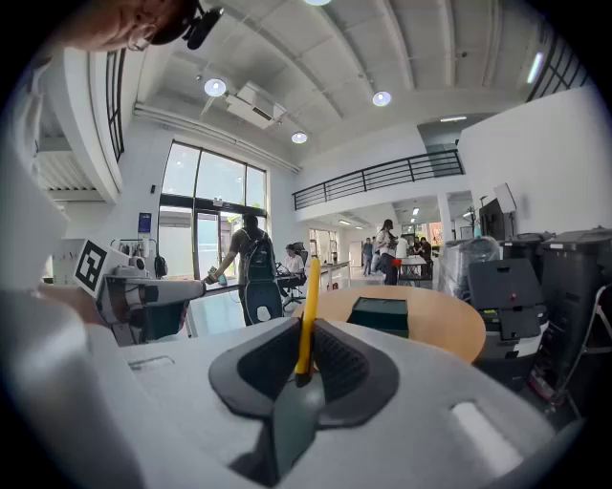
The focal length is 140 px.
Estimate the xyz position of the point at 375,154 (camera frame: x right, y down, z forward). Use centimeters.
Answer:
(223.0, -299.5, 405.1)

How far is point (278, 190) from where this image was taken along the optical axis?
5332 mm

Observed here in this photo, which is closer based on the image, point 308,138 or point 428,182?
point 428,182

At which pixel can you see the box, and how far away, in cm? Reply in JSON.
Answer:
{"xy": [380, 316], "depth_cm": 54.5}

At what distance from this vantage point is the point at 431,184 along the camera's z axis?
308.5 centimetres

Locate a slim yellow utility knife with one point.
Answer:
(309, 309)

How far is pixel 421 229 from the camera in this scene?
6361 millimetres

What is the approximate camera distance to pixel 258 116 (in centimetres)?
352.6

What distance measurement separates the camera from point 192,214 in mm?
3206

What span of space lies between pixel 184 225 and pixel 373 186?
5602 millimetres

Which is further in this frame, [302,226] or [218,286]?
[302,226]

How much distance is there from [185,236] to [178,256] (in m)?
0.54

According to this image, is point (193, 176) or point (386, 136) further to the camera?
point (386, 136)

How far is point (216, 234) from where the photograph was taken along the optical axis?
376.0 cm

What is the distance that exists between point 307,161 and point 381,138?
9.877 ft

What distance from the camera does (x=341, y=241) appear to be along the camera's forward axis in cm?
798.1

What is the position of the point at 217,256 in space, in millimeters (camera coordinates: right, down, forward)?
(-2577, 328, 3751)

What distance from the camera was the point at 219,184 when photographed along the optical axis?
12.475ft

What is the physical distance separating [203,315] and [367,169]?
578.8cm
